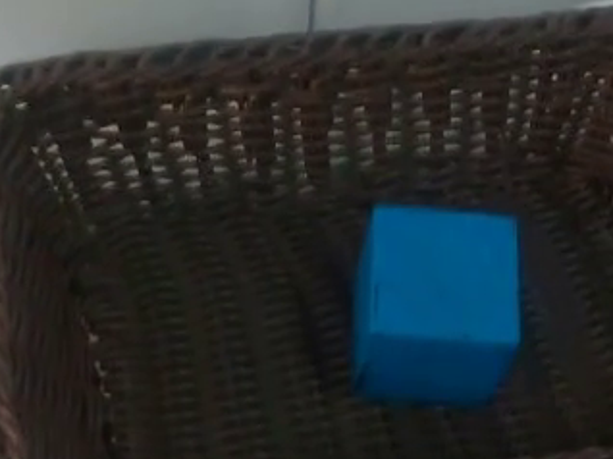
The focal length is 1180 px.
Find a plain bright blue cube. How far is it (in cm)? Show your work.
Pixel: (434, 338)
Opposite edges: (433, 404), (443, 208)
Span in the image = √((443 - 433)² + (404 - 208)²) = 196 px
True span ≈ 6.8 cm
Distance = focal length × true span / span in the image = 1180 × 6.8 / 196 = 40.9 cm
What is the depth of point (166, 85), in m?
0.423
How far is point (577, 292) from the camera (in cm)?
45.7
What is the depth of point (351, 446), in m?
0.416
